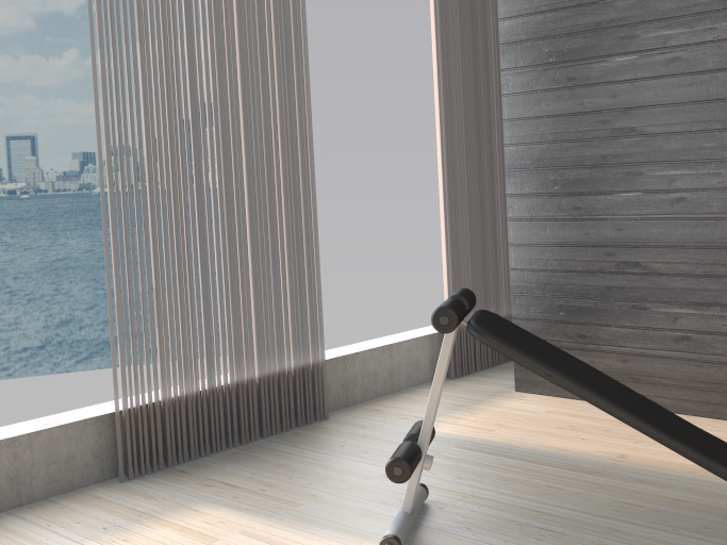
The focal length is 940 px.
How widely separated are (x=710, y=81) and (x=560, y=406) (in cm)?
166

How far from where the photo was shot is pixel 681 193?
4.07m

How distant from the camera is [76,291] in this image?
3239cm

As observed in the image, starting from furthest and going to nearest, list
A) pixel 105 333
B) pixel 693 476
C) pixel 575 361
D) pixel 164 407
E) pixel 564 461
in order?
pixel 105 333 > pixel 164 407 > pixel 564 461 > pixel 693 476 > pixel 575 361

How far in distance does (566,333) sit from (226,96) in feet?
6.47

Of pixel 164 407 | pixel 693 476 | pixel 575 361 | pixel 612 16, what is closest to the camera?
pixel 575 361

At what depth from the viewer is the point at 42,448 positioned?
363 cm

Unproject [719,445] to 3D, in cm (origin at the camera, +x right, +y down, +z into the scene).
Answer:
(109, 53, 287)

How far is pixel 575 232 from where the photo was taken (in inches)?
177

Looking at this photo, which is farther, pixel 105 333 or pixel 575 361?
pixel 105 333

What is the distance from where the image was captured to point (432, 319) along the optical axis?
2774 millimetres

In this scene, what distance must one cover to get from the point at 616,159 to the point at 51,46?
3034cm

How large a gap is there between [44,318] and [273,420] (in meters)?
29.7

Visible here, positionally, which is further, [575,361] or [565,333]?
[565,333]

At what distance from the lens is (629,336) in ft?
14.3

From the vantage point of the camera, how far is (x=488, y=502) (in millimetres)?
3265

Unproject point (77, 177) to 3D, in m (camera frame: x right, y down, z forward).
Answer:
(-9.52, -3.20, 32.09)

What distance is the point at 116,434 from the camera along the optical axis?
152 inches

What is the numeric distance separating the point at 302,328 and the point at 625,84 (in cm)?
186

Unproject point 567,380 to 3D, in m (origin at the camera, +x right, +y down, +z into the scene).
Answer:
(0.60, 0.32, 2.74)

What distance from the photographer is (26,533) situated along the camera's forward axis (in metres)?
3.30

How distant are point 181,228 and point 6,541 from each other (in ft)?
4.38

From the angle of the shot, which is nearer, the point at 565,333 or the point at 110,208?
the point at 110,208
